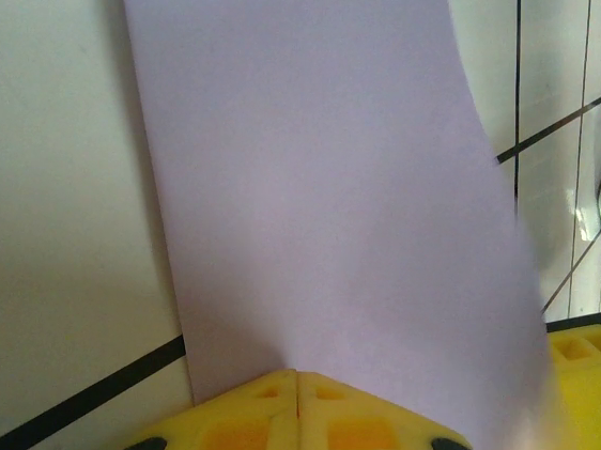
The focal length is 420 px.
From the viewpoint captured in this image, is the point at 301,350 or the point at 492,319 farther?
the point at 492,319

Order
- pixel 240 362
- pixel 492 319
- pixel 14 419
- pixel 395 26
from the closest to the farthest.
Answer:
pixel 14 419 < pixel 240 362 < pixel 395 26 < pixel 492 319

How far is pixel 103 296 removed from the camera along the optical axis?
6.3 centimetres

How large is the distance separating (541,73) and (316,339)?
0.537 feet

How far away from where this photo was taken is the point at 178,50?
0.068 m

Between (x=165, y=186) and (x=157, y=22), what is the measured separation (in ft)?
0.082

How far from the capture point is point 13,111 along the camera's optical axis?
0.173ft

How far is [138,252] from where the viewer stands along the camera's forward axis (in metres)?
0.067

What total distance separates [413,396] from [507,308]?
81mm

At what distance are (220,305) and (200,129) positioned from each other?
1.27 inches

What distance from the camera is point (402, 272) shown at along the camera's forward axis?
12.6 centimetres

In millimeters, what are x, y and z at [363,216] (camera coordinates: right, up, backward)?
(16, 2, -109)

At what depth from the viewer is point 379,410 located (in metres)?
0.072

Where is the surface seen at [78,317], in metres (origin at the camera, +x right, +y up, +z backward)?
(-0.033, -0.014, -0.061)

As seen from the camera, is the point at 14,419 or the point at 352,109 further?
the point at 352,109

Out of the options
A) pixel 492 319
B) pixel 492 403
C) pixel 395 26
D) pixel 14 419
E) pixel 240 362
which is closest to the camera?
pixel 14 419

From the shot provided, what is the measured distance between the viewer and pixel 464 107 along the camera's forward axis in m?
0.141

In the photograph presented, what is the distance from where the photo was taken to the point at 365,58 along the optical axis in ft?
0.332

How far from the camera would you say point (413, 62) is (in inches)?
4.57

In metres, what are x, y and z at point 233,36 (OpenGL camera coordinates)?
(-0.012, 0.033, -0.075)

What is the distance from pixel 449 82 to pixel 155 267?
106mm

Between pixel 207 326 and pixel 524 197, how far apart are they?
167 mm

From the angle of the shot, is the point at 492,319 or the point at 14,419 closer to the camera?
the point at 14,419
